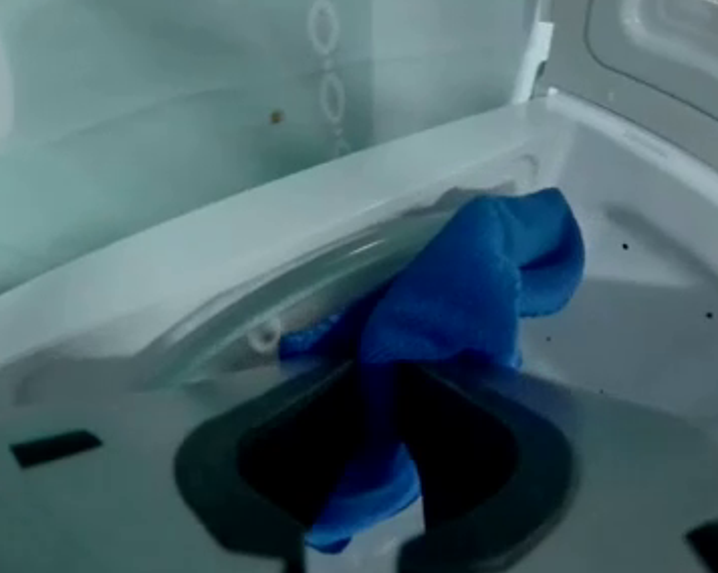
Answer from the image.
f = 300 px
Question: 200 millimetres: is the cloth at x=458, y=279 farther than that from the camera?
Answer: No

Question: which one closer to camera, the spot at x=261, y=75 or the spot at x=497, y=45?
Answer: spot at x=261, y=75

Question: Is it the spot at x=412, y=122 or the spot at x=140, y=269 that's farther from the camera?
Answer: spot at x=412, y=122

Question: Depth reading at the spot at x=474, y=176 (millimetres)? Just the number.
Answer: 104

